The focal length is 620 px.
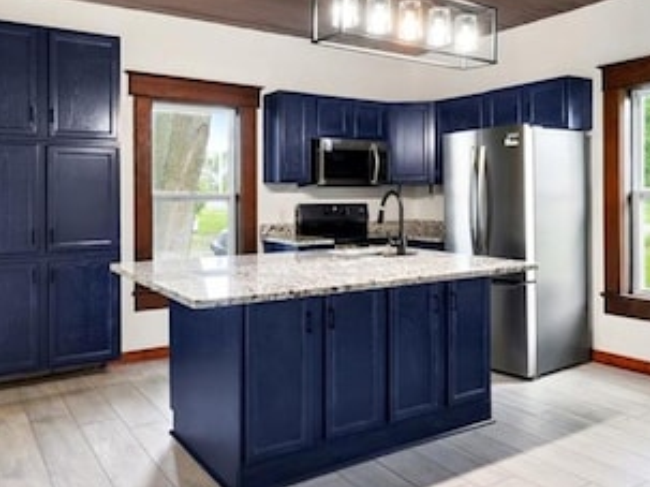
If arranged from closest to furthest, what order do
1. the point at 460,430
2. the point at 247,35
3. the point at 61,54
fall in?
the point at 460,430 < the point at 61,54 < the point at 247,35

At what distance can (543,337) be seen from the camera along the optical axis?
4432 millimetres

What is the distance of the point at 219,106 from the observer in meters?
5.14

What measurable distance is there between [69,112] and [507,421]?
338 centimetres

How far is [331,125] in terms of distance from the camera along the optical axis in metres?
5.48

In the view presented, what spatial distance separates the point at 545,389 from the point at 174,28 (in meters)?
3.84

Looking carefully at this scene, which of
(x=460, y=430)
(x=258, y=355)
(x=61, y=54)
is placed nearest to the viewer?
(x=258, y=355)

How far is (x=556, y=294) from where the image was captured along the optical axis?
14.7ft

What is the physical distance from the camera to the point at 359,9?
8.70 feet

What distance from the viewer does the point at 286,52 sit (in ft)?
18.0

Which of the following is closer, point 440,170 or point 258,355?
point 258,355

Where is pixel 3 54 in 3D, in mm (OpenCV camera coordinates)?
(-2051, -1213, 3919)

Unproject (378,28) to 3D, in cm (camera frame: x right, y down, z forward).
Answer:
(24, -97, 273)

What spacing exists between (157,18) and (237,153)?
1.25 m

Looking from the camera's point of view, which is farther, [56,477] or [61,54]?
[61,54]

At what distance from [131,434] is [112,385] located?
0.95m

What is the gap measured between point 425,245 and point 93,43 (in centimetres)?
344

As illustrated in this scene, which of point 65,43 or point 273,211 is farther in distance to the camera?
point 273,211

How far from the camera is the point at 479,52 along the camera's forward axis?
3109 millimetres

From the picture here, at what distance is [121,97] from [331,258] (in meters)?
2.17

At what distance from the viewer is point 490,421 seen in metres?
3.57

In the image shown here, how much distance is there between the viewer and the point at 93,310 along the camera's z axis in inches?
171

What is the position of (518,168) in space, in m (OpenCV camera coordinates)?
(1.36, -0.54, 4.33)
